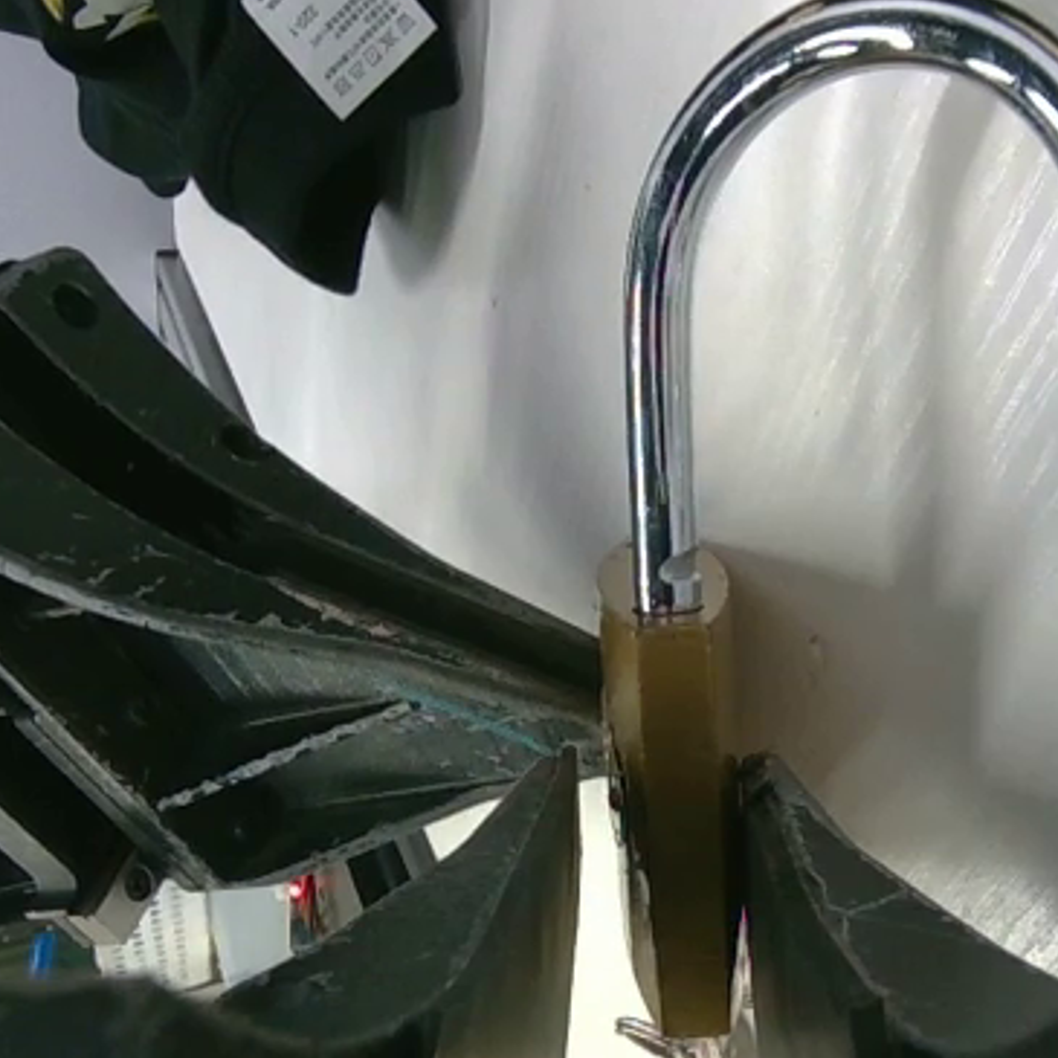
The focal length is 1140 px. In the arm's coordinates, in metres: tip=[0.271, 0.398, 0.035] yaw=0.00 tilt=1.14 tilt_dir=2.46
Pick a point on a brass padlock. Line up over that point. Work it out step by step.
Brass padlock: pixel (662, 586)
Going straight down, the gripper lands at: (808, 741)
Offset right in the picture: about 0.022 m, ignoring height (the point only appears left of the landing spot because of the viewpoint)
Offset up in the picture: about 0.031 m
Picture right, in the arm's axes = (cos(yaw), sin(yaw)) = (cos(0.00), sin(0.00)) = (1.000, 0.000)
Picture up, in the arm's axes = (-sin(yaw), cos(yaw)) = (0.000, 1.000)
Move = offset right * picture right + offset up * picture up = 0.022 * (1.000, 0.000) + 0.031 * (0.000, 1.000) = (0.022, 0.031) m
Target = tip + move = (0.271, 0.398) + (0.022, 0.031) = (0.293, 0.429) m
Length of the move = sqrt(0.022^2 + 0.031^2) = 0.038 m
Lined up already (within 0.02 m)? 0.038 >= 0.02, so no
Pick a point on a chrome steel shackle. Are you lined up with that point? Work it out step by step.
Chrome steel shackle: pixel (966, 33)
Going straight down, the gripper lands at: (808, 741)
Offset right in the picture: about 0.043 m
Offset up in the picture: about 0.081 m
Picture right, in the arm's axes = (cos(yaw), sin(yaw)) = (cos(0.00), sin(0.00)) = (1.000, 0.000)
Picture up, in the arm's axes = (-sin(yaw), cos(yaw)) = (0.000, 1.000)
Move = offset right * picture right + offset up * picture up = 0.043 * (1.000, 0.000) + 0.081 * (0.000, 1.000) = (0.043, 0.081) m
Target = tip + move = (0.271, 0.398) + (0.043, 0.081) = (0.314, 0.479) m
Length of the move = sqrt(0.043^2 + 0.081^2) = 0.092 m
Lined up (within 0.02 m)? 0.092 >= 0.02, so no
